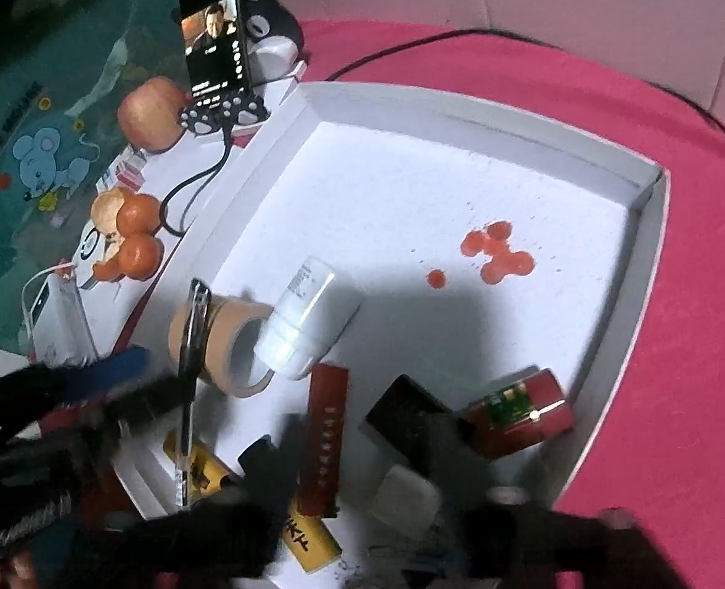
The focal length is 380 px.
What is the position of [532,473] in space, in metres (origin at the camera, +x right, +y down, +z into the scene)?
(0.079, 0.082, 0.150)

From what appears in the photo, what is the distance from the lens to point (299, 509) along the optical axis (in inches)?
6.56

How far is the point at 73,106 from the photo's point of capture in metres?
0.307

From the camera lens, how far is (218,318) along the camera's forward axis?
0.621 ft

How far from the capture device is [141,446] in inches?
9.27

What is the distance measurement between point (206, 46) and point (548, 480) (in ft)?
1.314

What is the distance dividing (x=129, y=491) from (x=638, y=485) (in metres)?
0.290

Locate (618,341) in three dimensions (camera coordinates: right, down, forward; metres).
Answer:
(0.110, 0.018, 0.135)

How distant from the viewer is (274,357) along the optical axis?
0.188m

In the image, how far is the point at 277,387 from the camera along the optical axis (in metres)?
0.215

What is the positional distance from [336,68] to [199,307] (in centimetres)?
26.4

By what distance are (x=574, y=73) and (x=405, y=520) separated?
0.311 metres

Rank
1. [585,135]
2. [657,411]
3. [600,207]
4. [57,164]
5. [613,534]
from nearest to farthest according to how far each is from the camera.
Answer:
[613,534], [657,411], [585,135], [600,207], [57,164]

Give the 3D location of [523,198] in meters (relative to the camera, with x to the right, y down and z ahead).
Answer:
(0.092, -0.057, 0.200)

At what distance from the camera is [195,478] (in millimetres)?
200

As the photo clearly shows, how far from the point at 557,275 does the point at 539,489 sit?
106 millimetres

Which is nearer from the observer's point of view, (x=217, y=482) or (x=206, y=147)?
(x=217, y=482)

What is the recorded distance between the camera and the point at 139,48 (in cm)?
33.6

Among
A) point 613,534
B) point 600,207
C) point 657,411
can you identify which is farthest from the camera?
point 600,207

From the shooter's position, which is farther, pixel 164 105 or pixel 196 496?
pixel 164 105

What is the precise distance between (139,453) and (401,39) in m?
0.412

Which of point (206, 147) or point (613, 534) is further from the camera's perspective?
point (206, 147)

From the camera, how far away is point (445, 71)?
0.263 m
